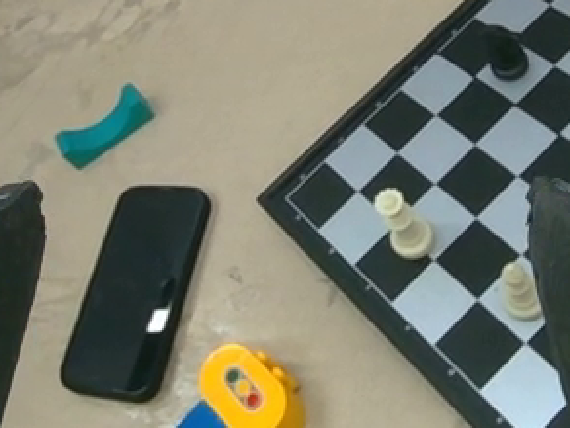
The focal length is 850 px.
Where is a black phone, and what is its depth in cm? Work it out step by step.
Pixel: (123, 333)
Opposite edges: (106, 396), (164, 187)
Span in pixels = sqrt((164 - 106)^2 + (396 - 187)^2) = 217 px
Physical span: about 14.7 cm
Depth = focal length * physical span / span in pixels = 850 * 14.7 / 217 = 57.6 cm
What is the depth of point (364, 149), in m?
0.557
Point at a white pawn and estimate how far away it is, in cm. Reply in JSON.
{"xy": [412, 231], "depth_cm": 49.2}
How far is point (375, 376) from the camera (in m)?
0.491
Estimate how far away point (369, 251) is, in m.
0.515
